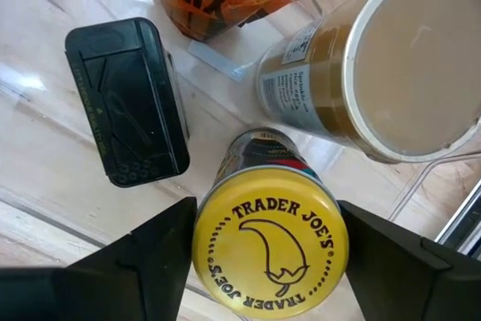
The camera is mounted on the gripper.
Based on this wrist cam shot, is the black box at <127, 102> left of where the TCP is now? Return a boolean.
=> True
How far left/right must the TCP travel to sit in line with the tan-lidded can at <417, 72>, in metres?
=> Right: 0.043 m
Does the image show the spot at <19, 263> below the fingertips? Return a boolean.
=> True
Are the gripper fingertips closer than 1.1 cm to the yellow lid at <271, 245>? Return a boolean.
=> False
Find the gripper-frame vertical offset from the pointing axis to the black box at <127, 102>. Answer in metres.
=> Up: 0.039 m
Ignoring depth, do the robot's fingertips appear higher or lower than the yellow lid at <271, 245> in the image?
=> Higher
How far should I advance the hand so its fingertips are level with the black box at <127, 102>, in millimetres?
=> 6 mm
